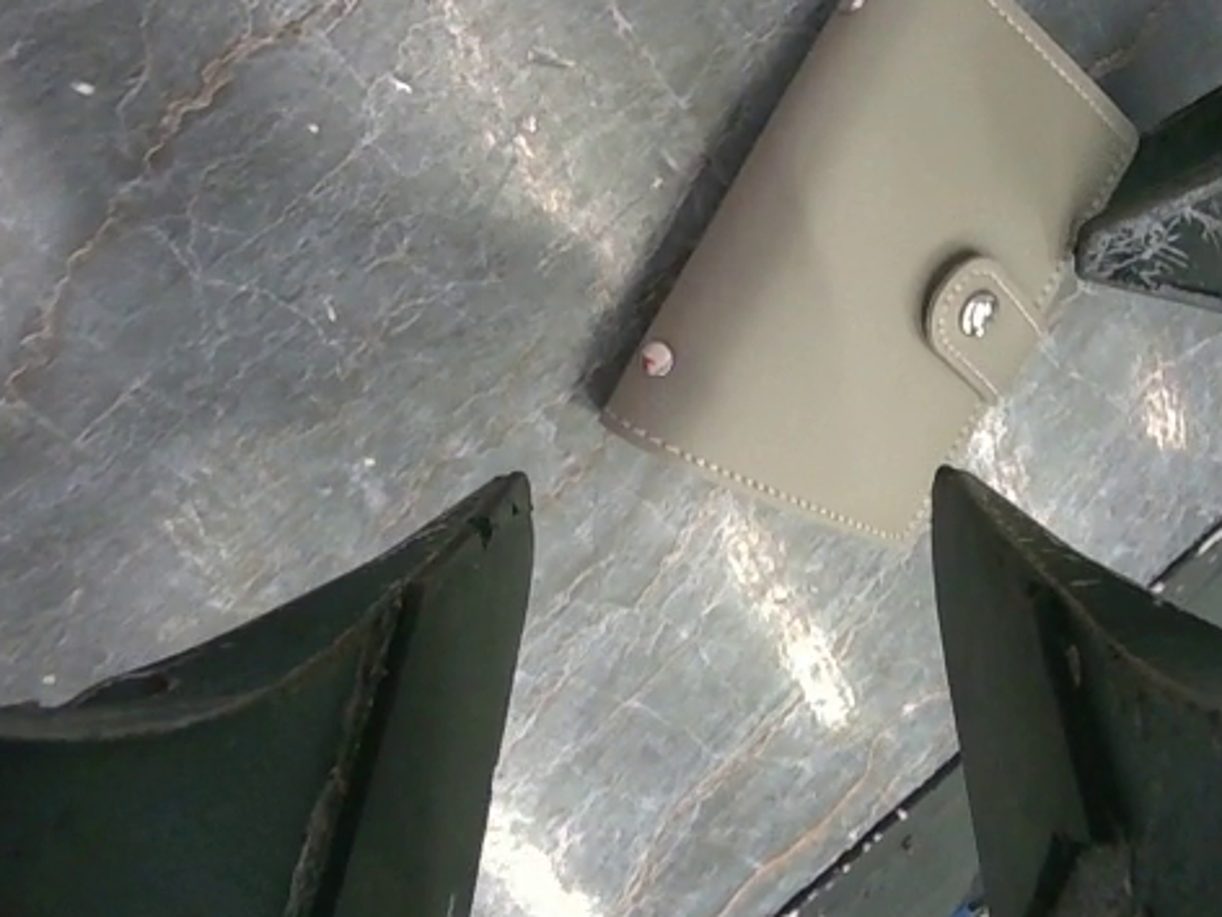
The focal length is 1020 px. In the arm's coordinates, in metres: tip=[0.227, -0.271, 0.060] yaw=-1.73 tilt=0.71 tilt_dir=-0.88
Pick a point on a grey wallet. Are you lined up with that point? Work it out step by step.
Grey wallet: at (868, 286)
Going straight down, the gripper lands at: (611, 405)
Gap right in the image ≈ 0.048 m
Gap up in the image ≈ 0.019 m
Image right, in the arm's axes = (cos(yaw), sin(yaw)) = (cos(-1.73), sin(-1.73)) = (-0.159, -0.987)
Image up, in the arm's axes = (-sin(yaw), cos(yaw)) = (0.987, -0.159)
Move = gap right * image right + gap up * image up = 0.048 * (-0.159, -0.987) + 0.019 * (0.987, -0.159) = (0.011, -0.050) m
Target = tip + move = (0.227, -0.271) + (0.011, -0.050) = (0.238, -0.321) m
Length of the move = sqrt(0.011^2 + (-0.050)^2) = 0.051 m
Lined up (within 0.02 m)? 0.051 >= 0.02, so no
